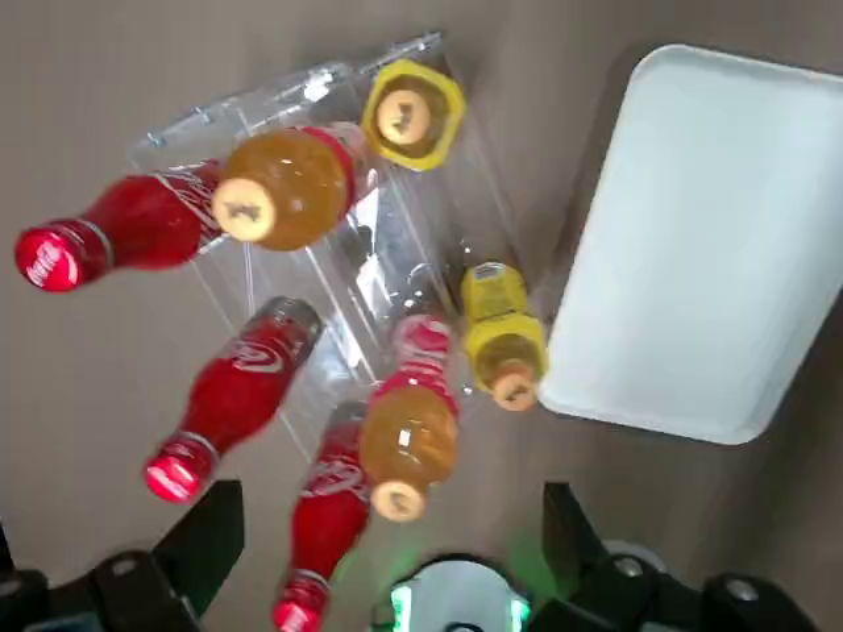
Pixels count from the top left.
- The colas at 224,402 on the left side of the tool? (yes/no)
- yes
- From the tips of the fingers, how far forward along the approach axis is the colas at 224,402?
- 4.9 inches
